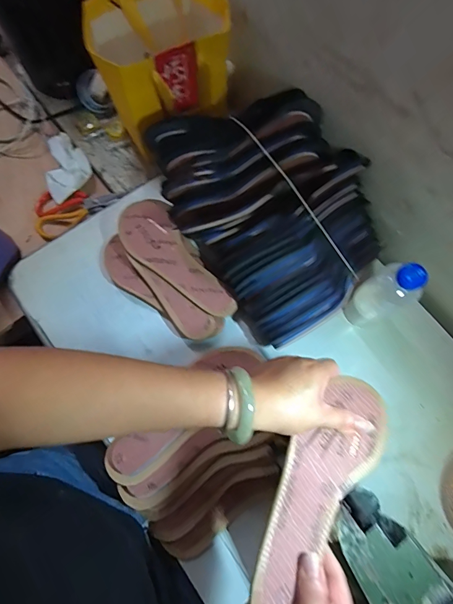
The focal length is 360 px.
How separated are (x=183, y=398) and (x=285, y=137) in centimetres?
39.2

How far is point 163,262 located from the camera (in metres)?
0.562

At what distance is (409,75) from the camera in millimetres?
407

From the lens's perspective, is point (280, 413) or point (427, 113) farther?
point (427, 113)

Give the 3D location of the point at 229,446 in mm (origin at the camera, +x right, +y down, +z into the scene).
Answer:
(4, 196, 495)

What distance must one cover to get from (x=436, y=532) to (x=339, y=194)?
48.8 cm

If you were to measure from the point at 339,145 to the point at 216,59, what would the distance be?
9.31 inches

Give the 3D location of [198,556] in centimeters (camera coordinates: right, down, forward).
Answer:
(-3.8, 33.9, 48.6)

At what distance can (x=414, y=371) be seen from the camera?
55.2 cm

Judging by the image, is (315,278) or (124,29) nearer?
(315,278)

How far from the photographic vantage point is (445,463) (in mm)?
522

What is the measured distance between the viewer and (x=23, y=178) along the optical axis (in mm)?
724

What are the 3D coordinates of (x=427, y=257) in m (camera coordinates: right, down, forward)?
(0.295, -0.066, 0.534)

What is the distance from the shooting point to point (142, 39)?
0.623m

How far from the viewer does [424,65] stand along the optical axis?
39.4cm

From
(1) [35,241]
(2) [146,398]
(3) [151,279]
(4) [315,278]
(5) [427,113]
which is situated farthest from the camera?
(1) [35,241]

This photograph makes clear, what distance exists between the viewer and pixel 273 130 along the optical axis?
20.21 inches

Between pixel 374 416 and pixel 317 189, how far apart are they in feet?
1.028

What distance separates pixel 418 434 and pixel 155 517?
389 mm

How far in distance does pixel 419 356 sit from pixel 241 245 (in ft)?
1.048

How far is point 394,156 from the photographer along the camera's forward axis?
1.579 feet

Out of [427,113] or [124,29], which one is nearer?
[427,113]

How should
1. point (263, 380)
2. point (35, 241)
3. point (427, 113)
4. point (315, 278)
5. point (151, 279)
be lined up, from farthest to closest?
point (35, 241) → point (151, 279) → point (315, 278) → point (427, 113) → point (263, 380)
